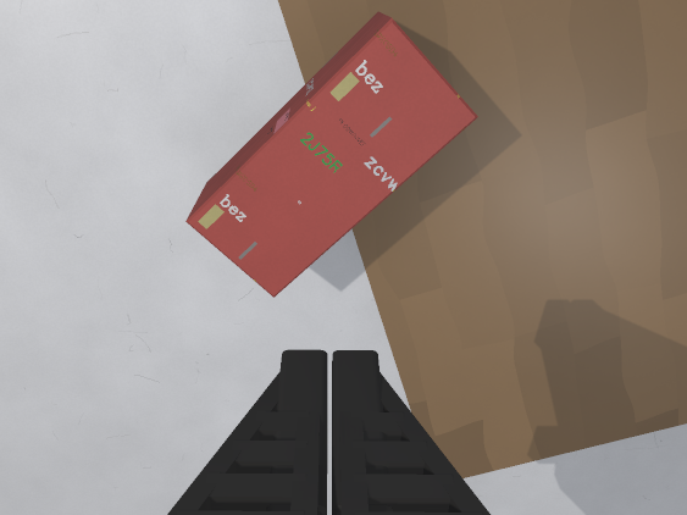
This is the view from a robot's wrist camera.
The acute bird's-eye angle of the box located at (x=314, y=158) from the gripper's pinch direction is 44 degrees.
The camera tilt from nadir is 26 degrees.
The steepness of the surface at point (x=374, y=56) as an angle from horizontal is 0 degrees.
